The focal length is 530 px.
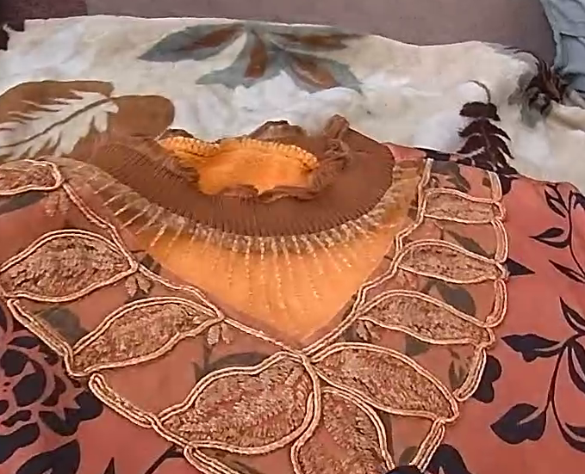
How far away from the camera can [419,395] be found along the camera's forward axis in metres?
0.183

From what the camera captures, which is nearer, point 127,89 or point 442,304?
point 442,304

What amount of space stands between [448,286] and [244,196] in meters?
0.099

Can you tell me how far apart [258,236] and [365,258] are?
4.8cm

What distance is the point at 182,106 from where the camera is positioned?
30.7 cm

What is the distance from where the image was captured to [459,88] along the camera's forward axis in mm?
350

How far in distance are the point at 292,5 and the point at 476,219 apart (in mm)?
274

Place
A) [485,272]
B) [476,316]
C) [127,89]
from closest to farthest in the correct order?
[476,316] → [485,272] → [127,89]

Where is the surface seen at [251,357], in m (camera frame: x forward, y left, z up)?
(0.181, 0.014, -0.042)

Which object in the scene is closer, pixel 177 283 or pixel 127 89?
pixel 177 283

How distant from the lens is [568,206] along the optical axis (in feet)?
0.938

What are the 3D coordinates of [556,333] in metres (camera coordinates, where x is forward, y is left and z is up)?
(0.223, -0.126, -0.038)

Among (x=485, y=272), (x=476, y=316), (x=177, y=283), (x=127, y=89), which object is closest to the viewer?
(x=177, y=283)

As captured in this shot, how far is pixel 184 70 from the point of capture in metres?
0.339

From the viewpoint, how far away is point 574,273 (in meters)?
0.255

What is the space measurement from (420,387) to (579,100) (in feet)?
1.259

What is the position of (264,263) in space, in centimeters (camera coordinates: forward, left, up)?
(21.5, 1.1, -1.1)

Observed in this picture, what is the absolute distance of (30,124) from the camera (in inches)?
10.78

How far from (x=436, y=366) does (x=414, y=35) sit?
37.2 cm

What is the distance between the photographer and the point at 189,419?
15.8 cm

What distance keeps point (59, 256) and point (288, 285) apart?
90 mm

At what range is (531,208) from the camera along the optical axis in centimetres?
28.5

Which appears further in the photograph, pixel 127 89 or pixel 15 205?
pixel 127 89
